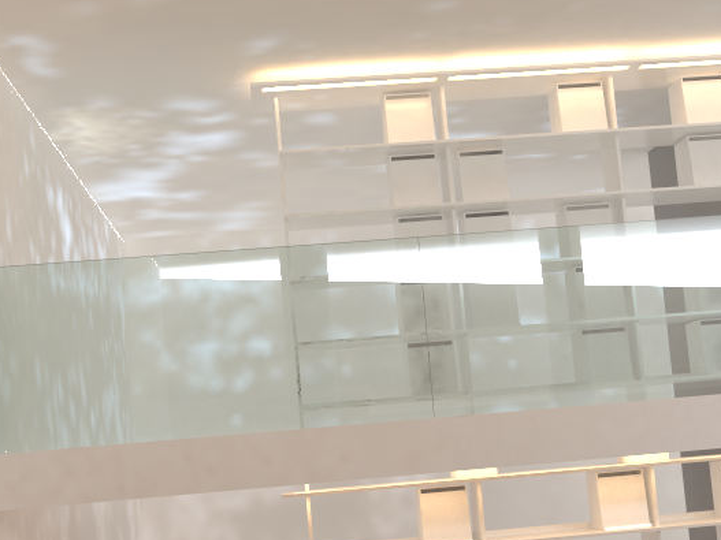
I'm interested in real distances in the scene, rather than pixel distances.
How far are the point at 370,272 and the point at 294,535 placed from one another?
5432mm

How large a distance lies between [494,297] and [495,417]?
522mm

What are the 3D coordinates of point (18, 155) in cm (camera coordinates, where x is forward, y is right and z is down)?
(610, -171, -57)

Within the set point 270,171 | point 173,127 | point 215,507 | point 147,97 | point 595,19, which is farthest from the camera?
point 215,507

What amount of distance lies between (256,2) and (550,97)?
2.03 m

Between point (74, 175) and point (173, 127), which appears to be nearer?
point (173, 127)

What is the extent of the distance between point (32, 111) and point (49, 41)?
1.08 meters

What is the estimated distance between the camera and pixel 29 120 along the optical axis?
6488 mm

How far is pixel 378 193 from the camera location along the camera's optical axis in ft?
30.6

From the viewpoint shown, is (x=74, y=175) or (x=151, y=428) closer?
(x=151, y=428)

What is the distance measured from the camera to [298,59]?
19.9 ft

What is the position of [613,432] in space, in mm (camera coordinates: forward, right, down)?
(4938, 1037, 668)

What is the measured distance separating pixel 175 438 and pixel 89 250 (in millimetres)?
3669

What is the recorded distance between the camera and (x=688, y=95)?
21.4ft

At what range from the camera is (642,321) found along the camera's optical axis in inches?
202

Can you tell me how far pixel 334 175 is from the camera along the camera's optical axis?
8.62 meters

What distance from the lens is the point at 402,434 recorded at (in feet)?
16.0

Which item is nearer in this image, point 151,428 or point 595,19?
point 151,428

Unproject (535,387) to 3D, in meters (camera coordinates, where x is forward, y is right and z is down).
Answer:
(5.06, 0.73, 0.49)

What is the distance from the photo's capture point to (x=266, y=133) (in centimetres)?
737

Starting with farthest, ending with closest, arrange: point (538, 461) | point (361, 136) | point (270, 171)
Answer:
point (270, 171)
point (361, 136)
point (538, 461)

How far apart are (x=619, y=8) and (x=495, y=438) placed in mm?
2180

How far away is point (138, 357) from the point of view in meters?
4.96
